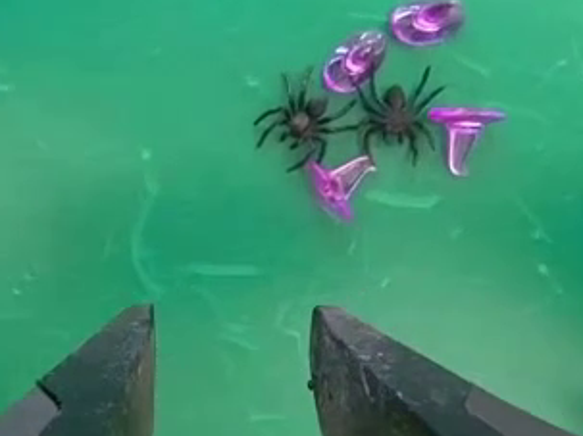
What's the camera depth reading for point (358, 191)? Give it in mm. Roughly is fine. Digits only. 216
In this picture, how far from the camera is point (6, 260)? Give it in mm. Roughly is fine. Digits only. 201
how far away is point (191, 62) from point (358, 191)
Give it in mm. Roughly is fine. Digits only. 70
